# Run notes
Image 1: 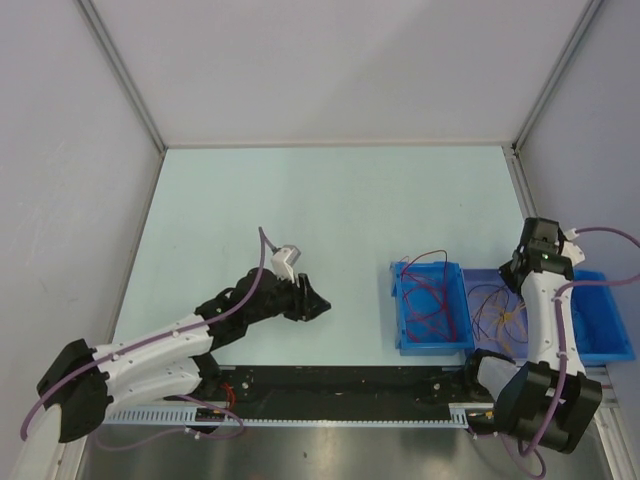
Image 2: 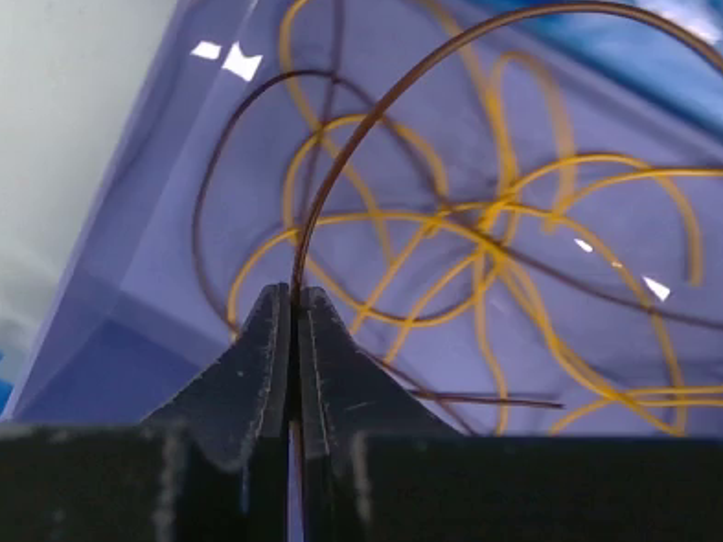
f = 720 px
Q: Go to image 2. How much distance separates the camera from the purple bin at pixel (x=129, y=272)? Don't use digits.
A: Twenty-six centimetres.
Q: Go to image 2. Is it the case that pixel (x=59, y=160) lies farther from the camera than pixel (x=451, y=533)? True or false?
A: True.
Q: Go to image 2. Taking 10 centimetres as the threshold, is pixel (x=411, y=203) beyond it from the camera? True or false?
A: True.
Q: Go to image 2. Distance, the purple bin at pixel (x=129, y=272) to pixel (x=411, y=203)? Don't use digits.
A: Eleven centimetres.
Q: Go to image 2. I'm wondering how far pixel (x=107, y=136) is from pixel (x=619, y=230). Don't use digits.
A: Seventeen centimetres.
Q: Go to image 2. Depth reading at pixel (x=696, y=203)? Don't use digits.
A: Twenty-three centimetres.
